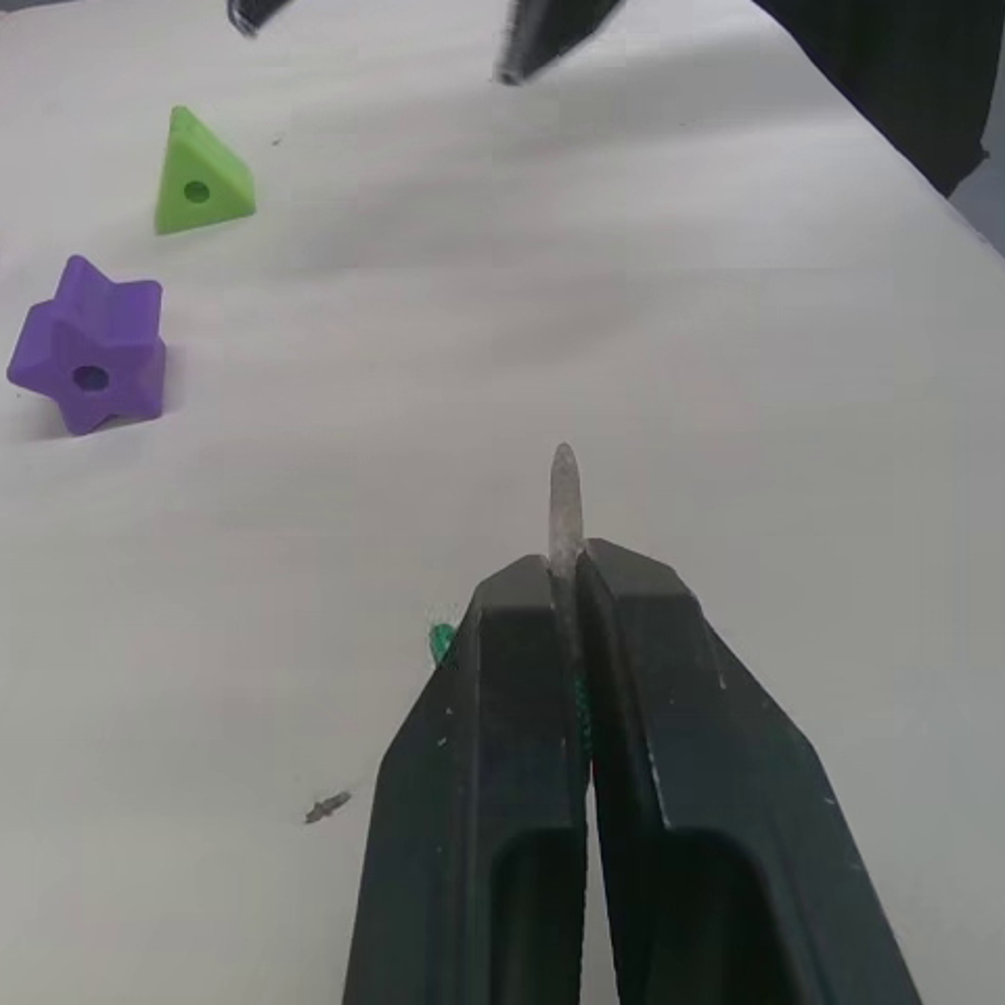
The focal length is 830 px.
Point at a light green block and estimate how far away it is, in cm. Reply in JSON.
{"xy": [206, 189], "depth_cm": 26.6}
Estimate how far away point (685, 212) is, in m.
0.241
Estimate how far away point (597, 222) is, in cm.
24.1
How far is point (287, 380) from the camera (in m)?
0.204
